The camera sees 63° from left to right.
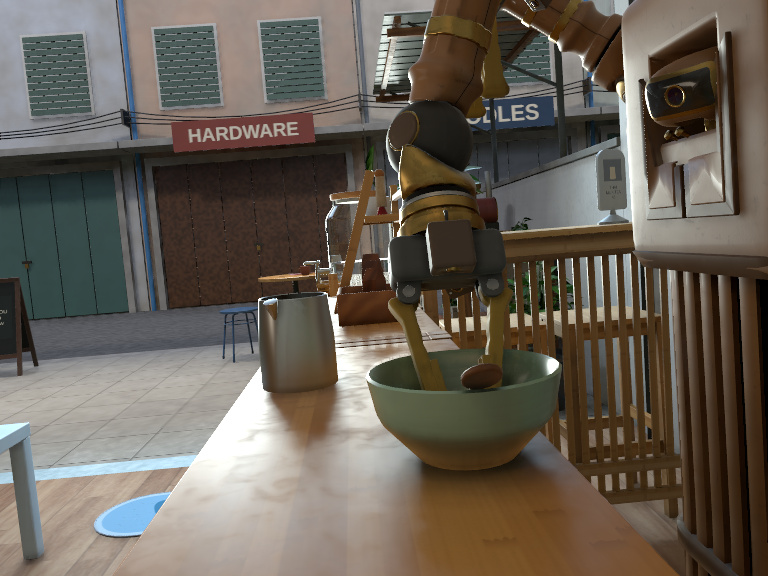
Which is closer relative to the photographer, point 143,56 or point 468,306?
point 468,306

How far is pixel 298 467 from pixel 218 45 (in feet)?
38.16

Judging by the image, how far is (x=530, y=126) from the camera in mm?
10535

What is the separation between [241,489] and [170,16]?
11.98 metres

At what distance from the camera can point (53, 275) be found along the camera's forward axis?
11014 mm

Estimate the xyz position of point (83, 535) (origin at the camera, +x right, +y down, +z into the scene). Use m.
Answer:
(-1.111, 0.915, 2.335)

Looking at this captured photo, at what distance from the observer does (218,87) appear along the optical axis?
10.88 m

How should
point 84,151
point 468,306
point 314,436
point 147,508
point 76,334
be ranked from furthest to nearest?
point 84,151 > point 76,334 > point 468,306 > point 147,508 > point 314,436

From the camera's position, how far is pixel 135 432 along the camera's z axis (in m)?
3.63

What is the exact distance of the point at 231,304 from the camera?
450.21 inches

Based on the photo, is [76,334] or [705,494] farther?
[76,334]

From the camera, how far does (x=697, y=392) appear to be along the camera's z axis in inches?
30.47

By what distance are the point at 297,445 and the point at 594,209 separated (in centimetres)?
314.6

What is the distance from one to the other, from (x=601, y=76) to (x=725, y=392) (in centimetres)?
49.8

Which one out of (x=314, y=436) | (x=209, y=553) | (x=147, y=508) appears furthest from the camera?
(x=147, y=508)

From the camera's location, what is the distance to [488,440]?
1.273 ft

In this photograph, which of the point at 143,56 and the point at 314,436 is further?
the point at 143,56

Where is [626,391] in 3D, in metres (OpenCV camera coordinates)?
(0.770, 0.328, 2.004)

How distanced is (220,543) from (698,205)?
604mm

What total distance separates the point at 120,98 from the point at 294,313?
38.094 feet

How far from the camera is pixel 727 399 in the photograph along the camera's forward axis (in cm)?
71.1

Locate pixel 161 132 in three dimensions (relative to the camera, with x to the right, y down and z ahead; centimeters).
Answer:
(-385.8, -269.6, 1095.1)

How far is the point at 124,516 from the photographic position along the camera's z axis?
2.46 metres
